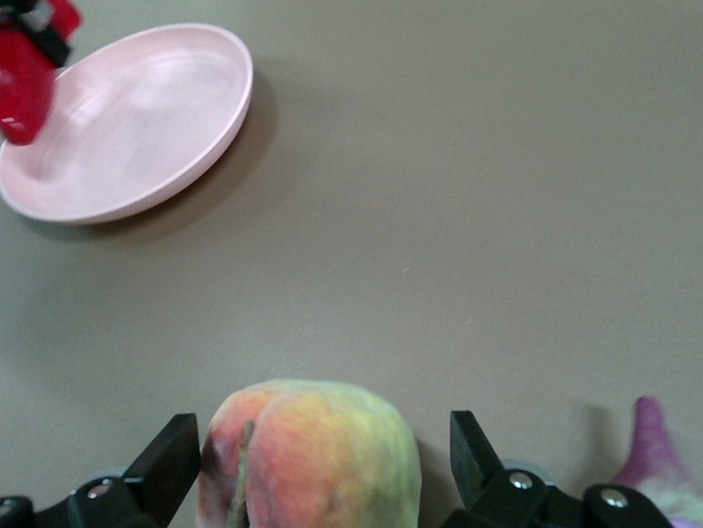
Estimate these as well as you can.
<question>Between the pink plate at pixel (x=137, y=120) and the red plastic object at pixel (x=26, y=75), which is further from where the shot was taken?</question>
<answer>The pink plate.</answer>
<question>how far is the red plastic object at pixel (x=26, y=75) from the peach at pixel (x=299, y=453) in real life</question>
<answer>274 millimetres.</answer>
